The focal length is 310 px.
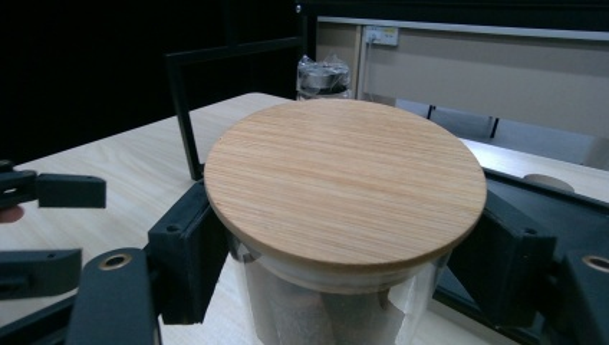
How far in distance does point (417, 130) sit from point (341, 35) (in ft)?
5.924

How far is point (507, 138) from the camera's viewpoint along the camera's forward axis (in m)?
2.040

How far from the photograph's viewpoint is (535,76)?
4.246 feet

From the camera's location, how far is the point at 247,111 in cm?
57.4

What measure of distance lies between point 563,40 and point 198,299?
161.0 centimetres

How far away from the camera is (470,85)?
1.453 meters

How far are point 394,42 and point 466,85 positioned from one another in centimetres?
40.6

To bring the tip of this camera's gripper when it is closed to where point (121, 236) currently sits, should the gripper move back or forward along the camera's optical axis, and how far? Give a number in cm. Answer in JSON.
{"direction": "forward", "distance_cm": 16.7}

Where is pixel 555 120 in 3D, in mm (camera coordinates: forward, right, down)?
(1324, 1074, -226)

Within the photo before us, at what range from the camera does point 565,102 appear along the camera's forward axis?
1.278 m

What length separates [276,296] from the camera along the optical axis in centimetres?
6.2

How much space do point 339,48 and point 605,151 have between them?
134.0 cm

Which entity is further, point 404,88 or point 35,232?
point 404,88

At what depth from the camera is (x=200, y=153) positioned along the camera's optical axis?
0.426 meters

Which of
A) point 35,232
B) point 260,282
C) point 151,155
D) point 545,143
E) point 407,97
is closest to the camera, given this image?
point 260,282

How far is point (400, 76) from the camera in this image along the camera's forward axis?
1637mm

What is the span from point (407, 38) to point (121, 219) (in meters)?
1.575

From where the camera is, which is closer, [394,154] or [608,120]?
[394,154]

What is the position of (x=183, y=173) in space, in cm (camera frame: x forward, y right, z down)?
(37.7, -14.6, 0.0)

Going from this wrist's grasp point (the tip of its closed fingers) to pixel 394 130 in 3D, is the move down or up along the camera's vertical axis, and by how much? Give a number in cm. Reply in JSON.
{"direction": "up", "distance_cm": 1.7}

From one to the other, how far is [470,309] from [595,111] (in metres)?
1.509

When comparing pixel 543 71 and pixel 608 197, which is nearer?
pixel 608 197

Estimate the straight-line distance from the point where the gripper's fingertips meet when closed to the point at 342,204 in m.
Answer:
0.057

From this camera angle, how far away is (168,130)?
0.495m

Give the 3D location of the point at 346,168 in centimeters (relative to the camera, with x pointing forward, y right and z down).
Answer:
(6.4, 0.9, -0.1)

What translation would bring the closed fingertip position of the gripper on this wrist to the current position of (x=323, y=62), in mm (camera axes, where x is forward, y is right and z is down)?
(229, 13, -127)

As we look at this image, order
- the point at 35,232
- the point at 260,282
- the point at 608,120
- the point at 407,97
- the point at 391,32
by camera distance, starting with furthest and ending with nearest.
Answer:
the point at 407,97, the point at 391,32, the point at 608,120, the point at 35,232, the point at 260,282
